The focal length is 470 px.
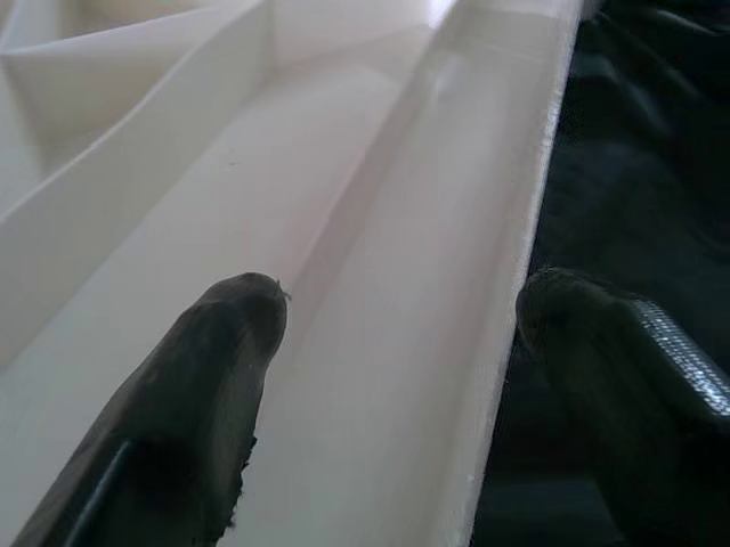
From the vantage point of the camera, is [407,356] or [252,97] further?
[252,97]

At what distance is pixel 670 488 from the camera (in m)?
0.059

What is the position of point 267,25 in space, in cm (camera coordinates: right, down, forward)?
(-4.6, -11.2, 20.7)

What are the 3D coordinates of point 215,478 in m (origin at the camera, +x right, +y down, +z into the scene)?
(-0.022, 0.029, 0.064)

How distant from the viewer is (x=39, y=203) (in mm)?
128

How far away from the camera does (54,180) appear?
0.436 feet

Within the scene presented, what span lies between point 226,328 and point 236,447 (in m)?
0.019

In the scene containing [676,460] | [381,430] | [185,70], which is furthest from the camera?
[185,70]

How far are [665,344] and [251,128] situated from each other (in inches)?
6.27

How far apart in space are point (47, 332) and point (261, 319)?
7.3 cm

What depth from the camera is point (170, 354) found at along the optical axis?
0.064m

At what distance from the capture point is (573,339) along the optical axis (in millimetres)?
80

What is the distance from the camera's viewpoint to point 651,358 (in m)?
0.063

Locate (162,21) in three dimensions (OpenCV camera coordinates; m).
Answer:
(-0.084, -0.102, 0.185)

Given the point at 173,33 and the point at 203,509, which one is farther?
the point at 173,33

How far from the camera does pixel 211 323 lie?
0.230 feet

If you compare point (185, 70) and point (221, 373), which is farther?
point (185, 70)

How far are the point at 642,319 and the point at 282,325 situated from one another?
0.065 metres

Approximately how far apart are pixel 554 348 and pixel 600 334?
15mm

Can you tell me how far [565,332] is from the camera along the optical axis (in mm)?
83

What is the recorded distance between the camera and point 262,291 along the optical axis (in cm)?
8.9

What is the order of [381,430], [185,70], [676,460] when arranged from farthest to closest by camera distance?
[185,70] → [381,430] → [676,460]
